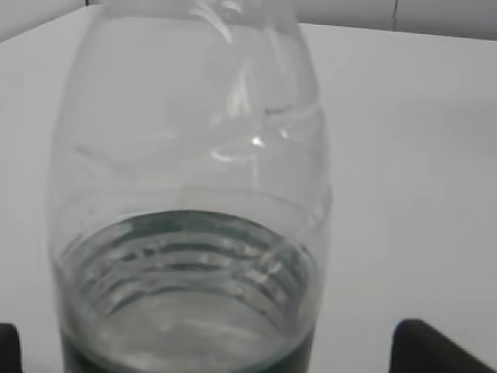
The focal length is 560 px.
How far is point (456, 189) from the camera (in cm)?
31.3
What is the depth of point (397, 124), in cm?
39.5
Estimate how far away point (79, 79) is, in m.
0.470
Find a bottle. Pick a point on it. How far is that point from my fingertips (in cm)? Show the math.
Where the fingertips would meet: pixel (207, 363), depth ≈ 12.0 cm
Bottle: pixel (191, 192), depth ≈ 30.9 cm
Forward = object depth - fingertip depth = 30.9 - 12.0 = 18.9 cm
Right of the fingertips ≈ -0.5 cm
Down from the fingertips ≈ -3.9 cm
Straight-line distance = sqrt(forward^2 + right^2 + down^2) = sqrt(18.9^2 + (-0.5)^2 + (-3.9)^2) = 19.3 cm
